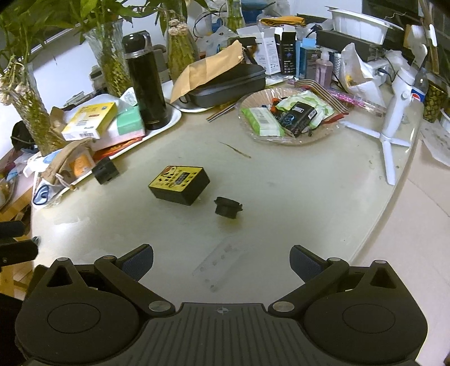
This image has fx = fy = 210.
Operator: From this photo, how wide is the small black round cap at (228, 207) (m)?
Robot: 0.033 metres.
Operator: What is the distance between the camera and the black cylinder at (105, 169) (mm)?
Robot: 359 millimetres.
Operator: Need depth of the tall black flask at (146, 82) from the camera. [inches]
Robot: 15.2 inches.
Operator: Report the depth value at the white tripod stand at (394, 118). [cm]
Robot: 29.8 centimetres.
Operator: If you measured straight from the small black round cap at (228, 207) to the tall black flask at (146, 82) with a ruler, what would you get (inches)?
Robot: 13.0 inches.
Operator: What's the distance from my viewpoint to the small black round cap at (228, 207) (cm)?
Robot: 27.7 centimetres.
